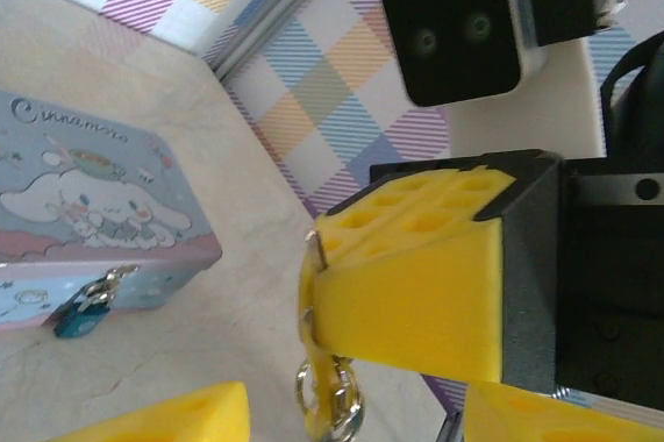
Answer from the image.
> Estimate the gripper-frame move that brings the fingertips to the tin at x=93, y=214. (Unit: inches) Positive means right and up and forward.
[-6.1, -1.5, 7.2]
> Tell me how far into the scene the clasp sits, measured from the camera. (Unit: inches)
11.2
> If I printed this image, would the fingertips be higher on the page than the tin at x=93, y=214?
no
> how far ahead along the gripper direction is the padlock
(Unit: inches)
6.4
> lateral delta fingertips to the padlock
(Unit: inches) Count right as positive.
-6.8
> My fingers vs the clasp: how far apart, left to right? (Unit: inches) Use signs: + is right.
-6.1
